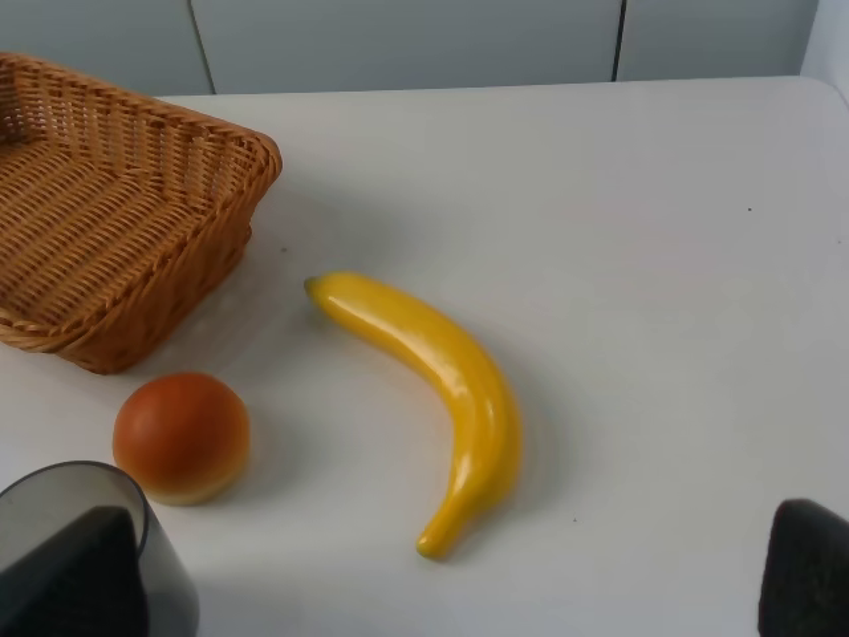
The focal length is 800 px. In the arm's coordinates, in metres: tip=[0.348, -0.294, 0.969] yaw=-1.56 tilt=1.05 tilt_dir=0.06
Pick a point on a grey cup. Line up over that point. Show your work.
Grey cup: pixel (167, 592)
Where the gripper would land: below the picture
Offset right in the picture ≈ -0.124 m
Offset up in the picture ≈ 0.064 m
Picture right, in the arm's axes = (cos(yaw), sin(yaw)) = (cos(-1.56), sin(-1.56)) = (0.011, -1.000)
Picture up, in the arm's axes = (-sin(yaw), cos(yaw)) = (1.000, 0.011)
Move = offset right * picture right + offset up * picture up = -0.124 * (0.011, -1.000) + 0.064 * (1.000, 0.011) = (0.063, 0.125) m
Goal = tip + move = (0.348, -0.294) + (0.063, 0.125) = (0.411, -0.169) m
Length of the move = sqrt(0.063^2 + 0.125^2) = 0.140 m
Lined up before moving (within 0.02 m)? 0.140 >= 0.02, so no
